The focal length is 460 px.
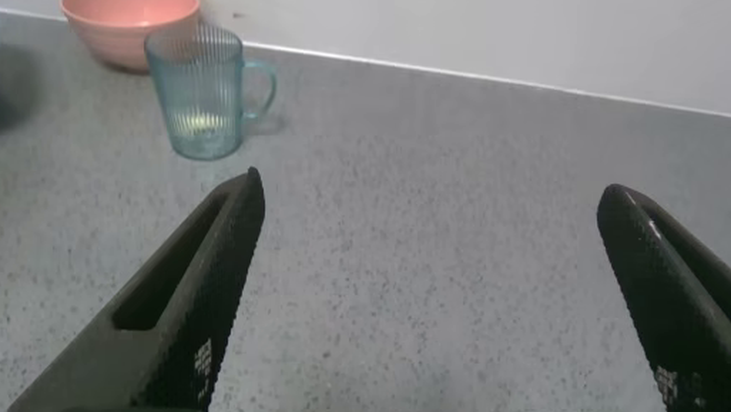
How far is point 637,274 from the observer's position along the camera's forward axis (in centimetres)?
10.2

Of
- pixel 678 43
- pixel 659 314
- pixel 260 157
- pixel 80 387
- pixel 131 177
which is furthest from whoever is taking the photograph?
pixel 678 43

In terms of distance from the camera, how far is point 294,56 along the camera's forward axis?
2.221 ft

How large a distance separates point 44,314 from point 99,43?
1.078 feet

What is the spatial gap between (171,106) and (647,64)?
667mm

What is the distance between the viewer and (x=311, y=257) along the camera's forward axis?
0.405m

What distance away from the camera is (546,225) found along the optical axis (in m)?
0.473

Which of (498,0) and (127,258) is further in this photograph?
(498,0)

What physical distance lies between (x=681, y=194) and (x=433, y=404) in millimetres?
440

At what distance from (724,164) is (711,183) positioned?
2.70 inches

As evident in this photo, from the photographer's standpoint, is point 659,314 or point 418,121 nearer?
point 659,314

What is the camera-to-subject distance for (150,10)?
609 mm

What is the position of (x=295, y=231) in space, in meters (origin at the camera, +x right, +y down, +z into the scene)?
(-0.062, 0.023, 0.425)

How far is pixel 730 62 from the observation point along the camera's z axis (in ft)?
2.206

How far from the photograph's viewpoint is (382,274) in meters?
0.400

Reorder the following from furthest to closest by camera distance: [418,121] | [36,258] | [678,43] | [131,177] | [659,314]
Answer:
[678,43]
[418,121]
[131,177]
[36,258]
[659,314]

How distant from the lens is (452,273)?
0.410 meters

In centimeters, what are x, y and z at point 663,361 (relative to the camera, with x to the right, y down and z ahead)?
(6.1, 3.2, 9.0)

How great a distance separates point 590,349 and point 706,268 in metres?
0.318

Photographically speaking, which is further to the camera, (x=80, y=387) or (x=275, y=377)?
(x=275, y=377)

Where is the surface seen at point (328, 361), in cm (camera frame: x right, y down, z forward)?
(-2.6, 11.2, 33.4)

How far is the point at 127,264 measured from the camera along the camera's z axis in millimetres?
377

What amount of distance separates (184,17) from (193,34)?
0.106 m
